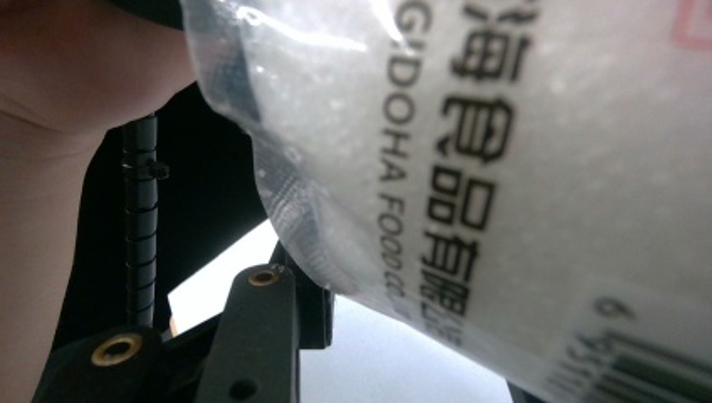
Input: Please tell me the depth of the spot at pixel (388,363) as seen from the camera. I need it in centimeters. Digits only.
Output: 24.3
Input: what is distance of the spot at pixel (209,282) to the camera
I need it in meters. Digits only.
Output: 0.381
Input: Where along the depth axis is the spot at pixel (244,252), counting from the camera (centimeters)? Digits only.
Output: 39.6
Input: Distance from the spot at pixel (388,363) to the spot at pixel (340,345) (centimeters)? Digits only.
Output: 4.2
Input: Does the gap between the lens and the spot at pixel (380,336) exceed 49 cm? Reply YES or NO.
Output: NO
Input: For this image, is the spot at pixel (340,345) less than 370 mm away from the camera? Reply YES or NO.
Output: YES
